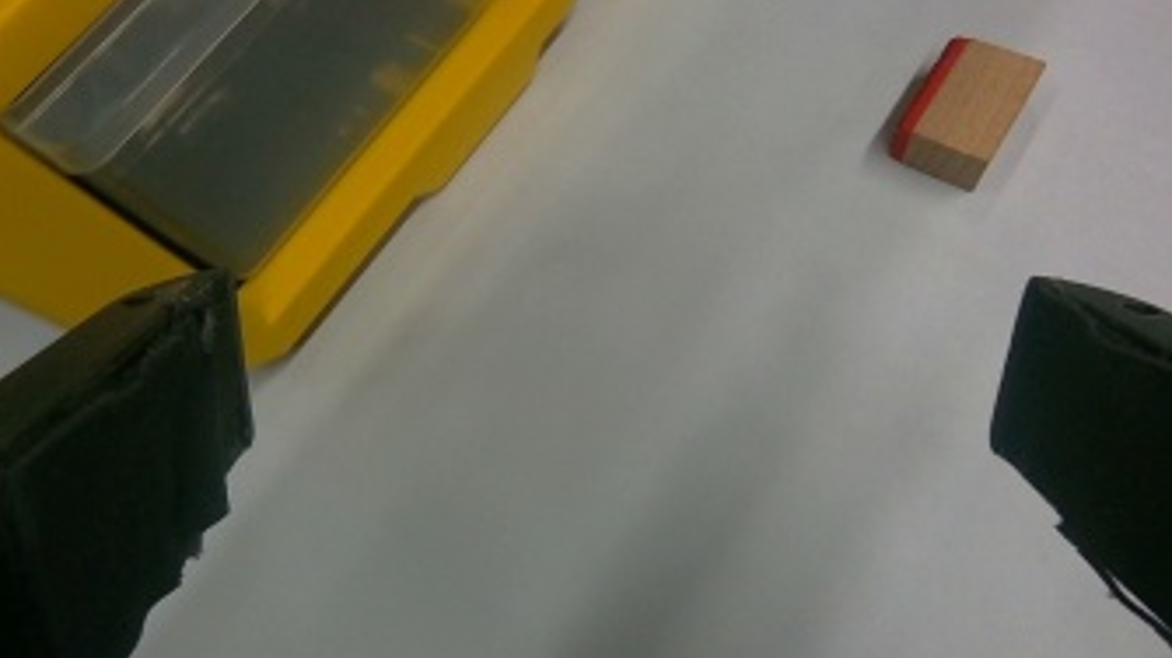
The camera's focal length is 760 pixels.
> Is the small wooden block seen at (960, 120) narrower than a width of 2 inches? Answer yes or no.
yes
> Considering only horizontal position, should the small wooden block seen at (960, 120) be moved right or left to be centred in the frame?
left
